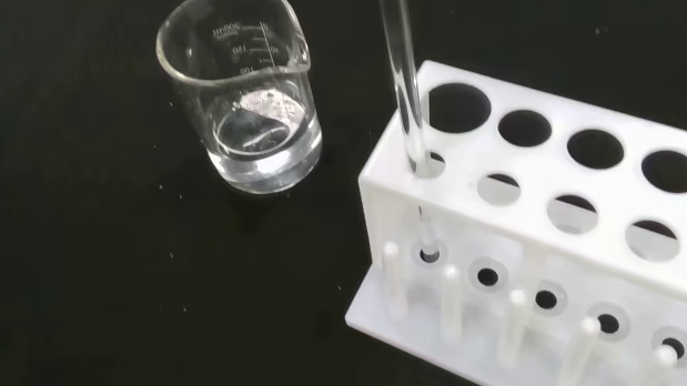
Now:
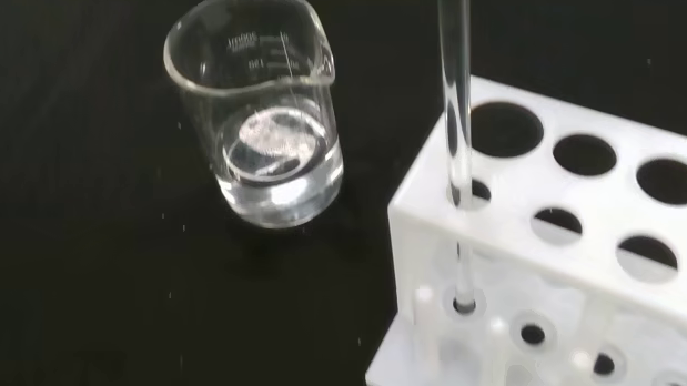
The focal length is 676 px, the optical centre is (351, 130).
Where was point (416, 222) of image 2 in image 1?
[382, 190]
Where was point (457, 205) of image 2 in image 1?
[416, 175]
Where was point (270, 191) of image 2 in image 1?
[256, 163]
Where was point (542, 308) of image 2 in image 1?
[495, 255]
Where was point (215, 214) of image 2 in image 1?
[209, 182]
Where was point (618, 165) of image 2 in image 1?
[552, 137]
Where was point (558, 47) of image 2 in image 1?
[514, 18]
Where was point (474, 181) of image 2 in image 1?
[432, 153]
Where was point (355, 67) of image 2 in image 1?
[329, 42]
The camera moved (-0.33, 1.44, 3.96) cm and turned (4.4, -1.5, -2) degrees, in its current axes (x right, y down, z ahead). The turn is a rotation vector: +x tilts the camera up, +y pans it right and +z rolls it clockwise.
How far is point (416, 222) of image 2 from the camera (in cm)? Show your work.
In image 1: (382, 190)
Lens distortion: small
Without the rotation = (382, 190) rotated by (-4.4, 1.5, 2) degrees = (397, 244)
Parallax in y = 244 - 222 = 22 px
Pixels from centre = 244 - 130 = 114 px
Depth = (focal length · move down - pixels from centre · move ahead) / parallax = (676 · 1.44 - 114 · 3.96) / 22 = (973.44 - 451.44) / 22 = 522 / 22 = 23.7 cm
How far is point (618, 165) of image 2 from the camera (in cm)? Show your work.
In image 1: (552, 137)
Lens distortion: small
Without the rotation = (552, 137) rotated by (-4.4, 1.5, 2) degrees = (571, 197)
Parallax in x = 571 - 618 = -47 px
Pixels from centre = 571 - 351 = 220 px
Depth = (focal length · move right - pixels from centre · move ahead) / parallax = (676 · (-0.33) - 220 · 3.96) / (-47) = (-223.08 - 871.2) / (-47) = -1094.28 / (-47) = 23.3 cm
